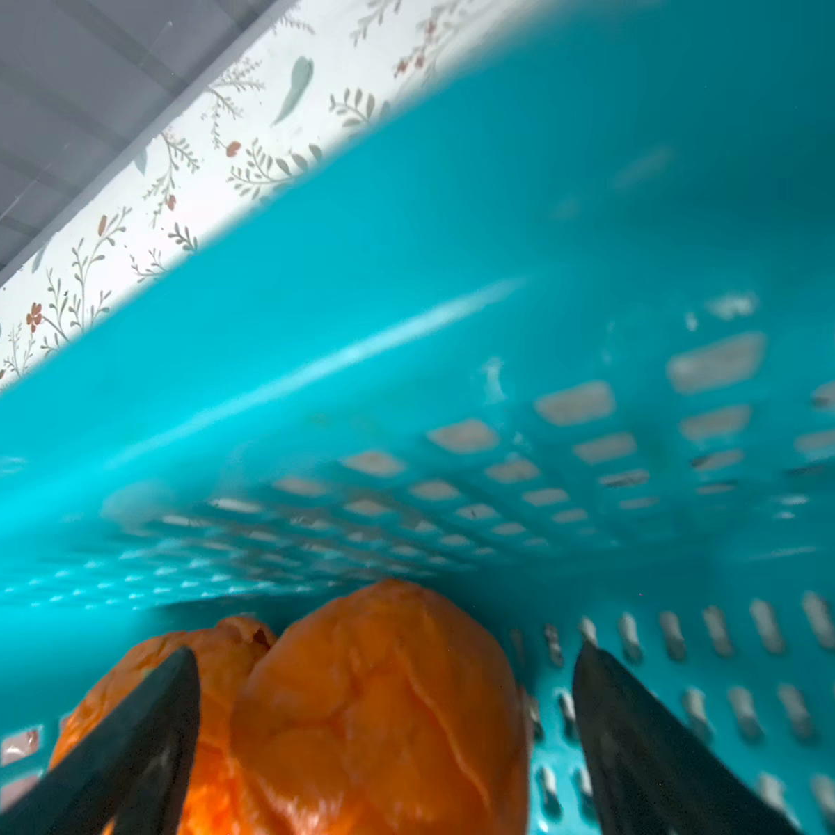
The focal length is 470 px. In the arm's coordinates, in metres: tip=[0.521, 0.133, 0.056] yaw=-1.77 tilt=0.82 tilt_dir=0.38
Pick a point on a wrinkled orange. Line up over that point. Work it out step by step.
Wrinkled orange: at (375, 708)
Going straight down, the gripper lands at: (397, 677)
Offset right in the picture ~ 0.002 m
Offset up in the picture ~ -0.002 m
Picture right, in the arm's axes = (cos(yaw), sin(yaw)) = (cos(-1.77), sin(-1.77)) = (-0.198, -0.980)
Picture up, in the arm's axes = (-sin(yaw), cos(yaw)) = (0.980, -0.198)
Move = offset right * picture right + offset up * picture up = 0.002 * (-0.198, -0.980) + (-0.002) * (0.980, -0.198) = (-0.002, -0.002) m
Goal = tip + move = (0.521, 0.133) + (-0.002, -0.002) = (0.519, 0.131) m
Length of the move = sqrt((-0.002)**2 + (-0.002)**2) = 0.003 m
Already lined up (within 0.02 m)? 0.003 < 0.02, so yes
